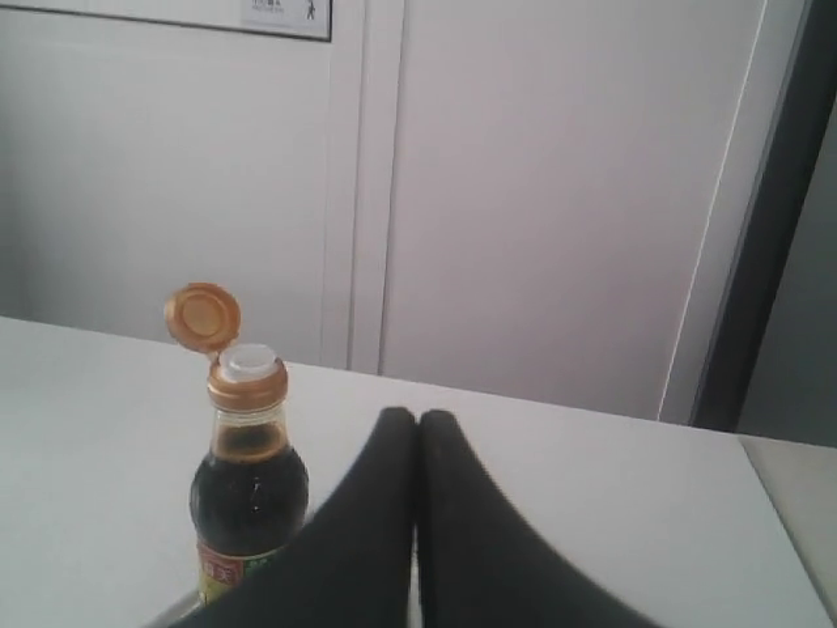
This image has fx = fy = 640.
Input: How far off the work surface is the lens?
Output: 40.1 cm.
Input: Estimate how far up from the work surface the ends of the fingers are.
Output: 33.0 cm.
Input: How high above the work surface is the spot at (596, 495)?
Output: 0.0 cm.
